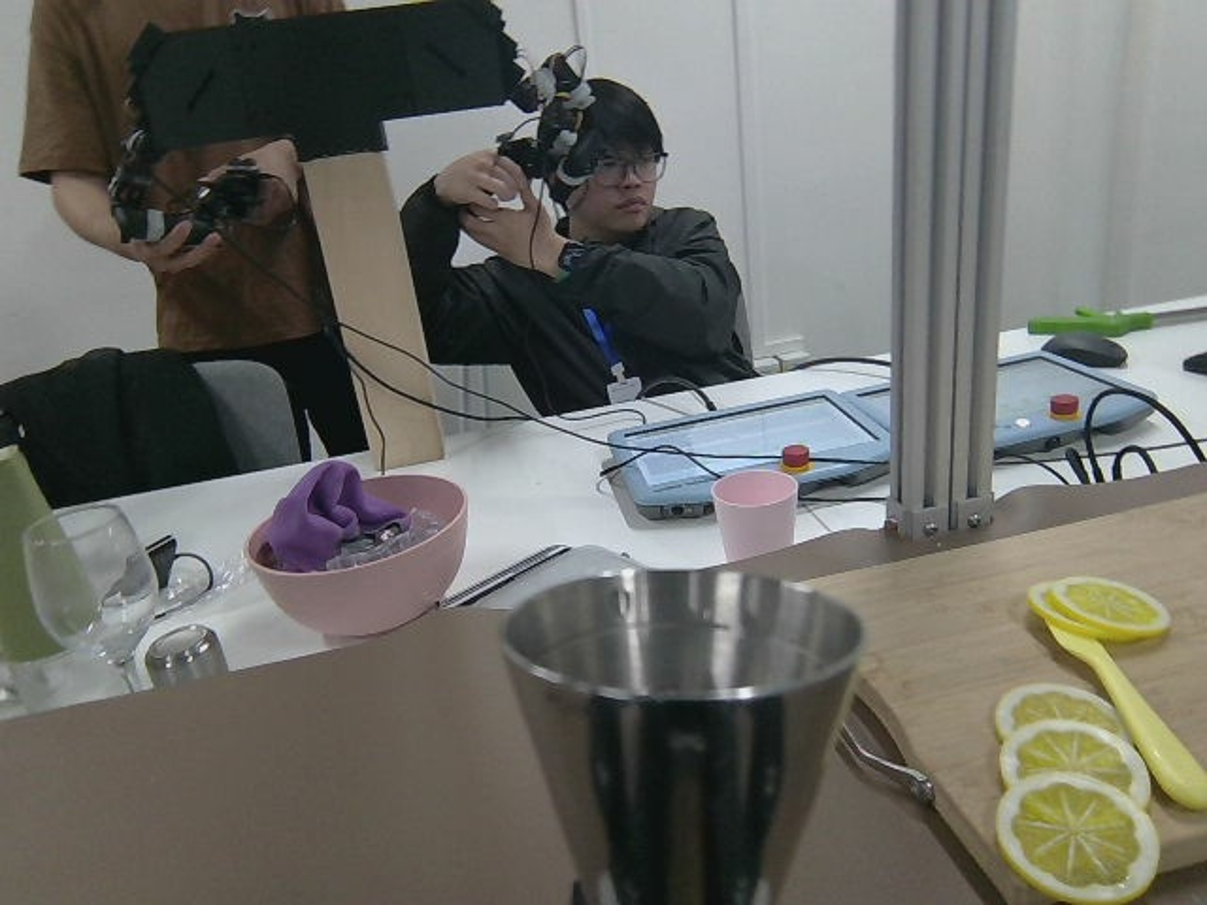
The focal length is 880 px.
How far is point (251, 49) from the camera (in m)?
0.979
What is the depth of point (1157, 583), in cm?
50.1
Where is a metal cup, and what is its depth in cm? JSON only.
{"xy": [672, 730], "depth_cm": 13.5}
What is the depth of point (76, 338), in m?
2.279
